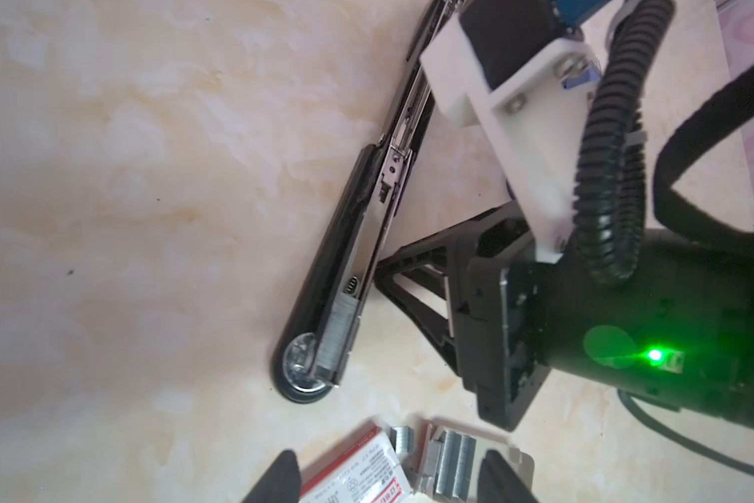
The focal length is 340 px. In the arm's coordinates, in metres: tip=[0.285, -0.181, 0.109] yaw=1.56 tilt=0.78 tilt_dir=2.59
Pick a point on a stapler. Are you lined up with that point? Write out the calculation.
Stapler: at (361, 249)
Going straight down, the gripper lands at: (300, 409)
Gap right in the picture ≈ 0.026 m
Gap up in the picture ≈ 0.082 m
Picture right, in the arm's axes = (cos(yaw), sin(yaw)) = (cos(1.56), sin(1.56)) = (0.011, 1.000)
Picture up, in the arm's axes = (-sin(yaw), cos(yaw)) = (-1.000, 0.011)
Move = gap right × picture right + gap up × picture up = 0.026 × (0.011, 1.000) + 0.082 × (-1.000, 0.011) = (-0.082, 0.027) m
Goal = tip + move = (0.285, -0.181) + (-0.082, 0.027) = (0.203, -0.154) m
Distance to move = √((-0.082)² + 0.027²) = 0.086 m
Lined up (within 0.02 m)? 0.086 ≥ 0.02, so no
